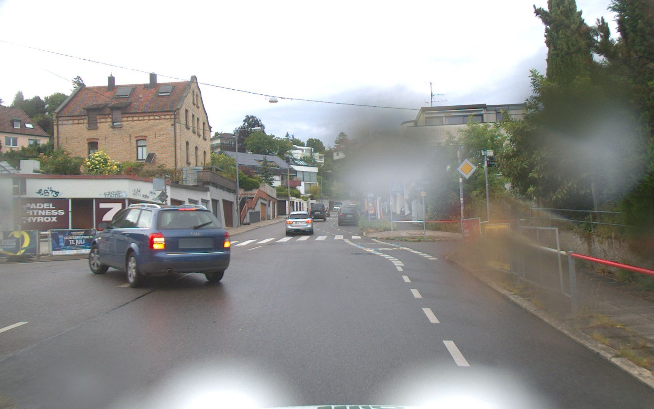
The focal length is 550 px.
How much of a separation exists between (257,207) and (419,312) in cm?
5441

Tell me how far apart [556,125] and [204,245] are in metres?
7.75

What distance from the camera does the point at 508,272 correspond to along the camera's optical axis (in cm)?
1171

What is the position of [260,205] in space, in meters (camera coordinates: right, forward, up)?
(-8.33, 63.63, -0.51)

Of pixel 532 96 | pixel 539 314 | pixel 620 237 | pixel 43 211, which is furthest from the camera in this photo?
pixel 43 211

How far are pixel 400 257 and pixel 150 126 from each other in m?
40.9

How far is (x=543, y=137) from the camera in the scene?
42.0ft

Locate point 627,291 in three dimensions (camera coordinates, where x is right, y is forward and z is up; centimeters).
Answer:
(467, 871, -136)

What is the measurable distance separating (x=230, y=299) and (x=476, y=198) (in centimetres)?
2693

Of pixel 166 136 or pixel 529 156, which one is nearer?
pixel 529 156

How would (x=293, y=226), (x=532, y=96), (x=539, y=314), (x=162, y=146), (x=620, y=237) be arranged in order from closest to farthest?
(x=539, y=314)
(x=620, y=237)
(x=532, y=96)
(x=293, y=226)
(x=162, y=146)

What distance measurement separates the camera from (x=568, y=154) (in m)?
11.9

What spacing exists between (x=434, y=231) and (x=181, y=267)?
2480 centimetres

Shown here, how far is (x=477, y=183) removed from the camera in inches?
1386

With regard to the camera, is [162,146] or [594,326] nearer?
[594,326]

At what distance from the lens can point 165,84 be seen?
187ft

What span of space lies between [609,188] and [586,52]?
2.19 m

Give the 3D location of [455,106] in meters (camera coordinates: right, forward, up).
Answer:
(10.58, 47.38, 7.73)

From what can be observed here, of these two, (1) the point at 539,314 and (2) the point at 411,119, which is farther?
(2) the point at 411,119

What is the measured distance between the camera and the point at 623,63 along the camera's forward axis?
361 inches

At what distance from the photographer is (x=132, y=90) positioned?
56.1 m

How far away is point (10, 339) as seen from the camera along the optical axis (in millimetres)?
6157

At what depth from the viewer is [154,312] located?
7735 millimetres
